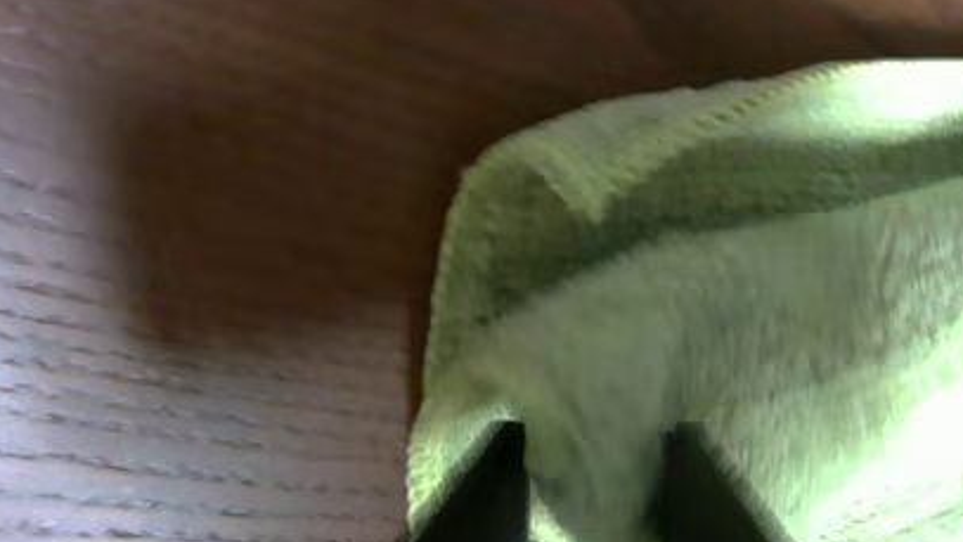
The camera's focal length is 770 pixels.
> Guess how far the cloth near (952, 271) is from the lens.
Approx. 13.9 cm.
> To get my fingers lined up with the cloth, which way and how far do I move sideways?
6.7 cm to the right.
